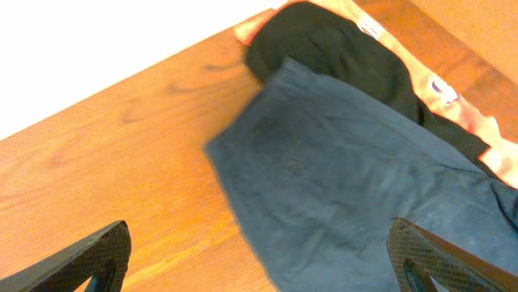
The navy garment located at (332, 167) is positioned to the gripper's right.
In the pointing direction, the distance still to close between the jaws and the navy garment located at (332, 167) is 23.1 centimeters.
